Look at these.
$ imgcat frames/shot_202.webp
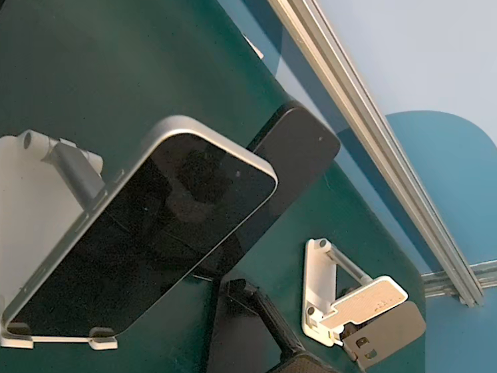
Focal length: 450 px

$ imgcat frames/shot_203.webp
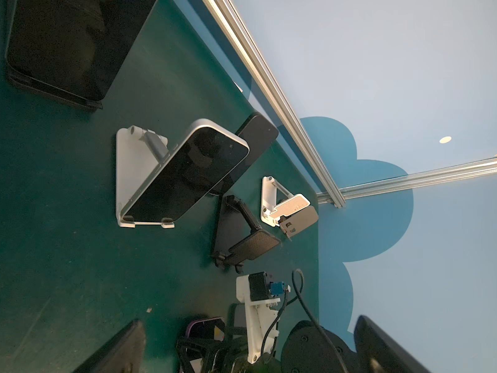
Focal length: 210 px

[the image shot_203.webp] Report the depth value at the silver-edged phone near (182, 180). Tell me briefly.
Maybe 20.9 centimeters.
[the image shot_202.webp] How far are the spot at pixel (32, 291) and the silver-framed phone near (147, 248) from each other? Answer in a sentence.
The distance is about 5.6 centimeters.
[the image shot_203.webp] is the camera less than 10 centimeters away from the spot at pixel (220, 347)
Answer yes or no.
No
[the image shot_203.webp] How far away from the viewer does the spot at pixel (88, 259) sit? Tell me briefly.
Close to 20.7 centimeters.
